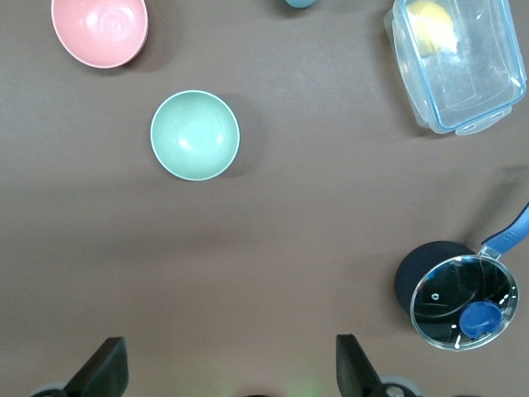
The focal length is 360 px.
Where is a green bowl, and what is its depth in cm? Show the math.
Pixel: (194, 129)
Edge pixels: (195, 90), (195, 180)
Size in the image = 180 − 90 = 90 px
True size ≈ 14.0 cm
Distance = focal length × true size / size in the image = 360 × 14.0 / 90 = 56.0 cm
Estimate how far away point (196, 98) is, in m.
0.559
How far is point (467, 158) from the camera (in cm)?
59.0
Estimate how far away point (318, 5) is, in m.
0.535
